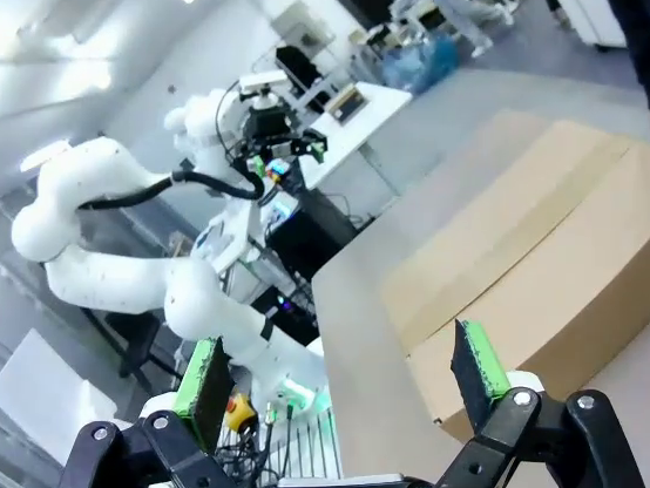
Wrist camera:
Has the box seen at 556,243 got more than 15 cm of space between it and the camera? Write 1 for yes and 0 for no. 1
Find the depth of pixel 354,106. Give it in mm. 2071 mm or so.
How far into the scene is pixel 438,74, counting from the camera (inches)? Close to 148.8 in.
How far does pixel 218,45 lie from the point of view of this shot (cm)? I'd estimate 497.3 cm.
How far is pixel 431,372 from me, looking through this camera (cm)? Depth: 38.9 cm.
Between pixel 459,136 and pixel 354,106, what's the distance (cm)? Roughly 107.0 cm in a straight line.
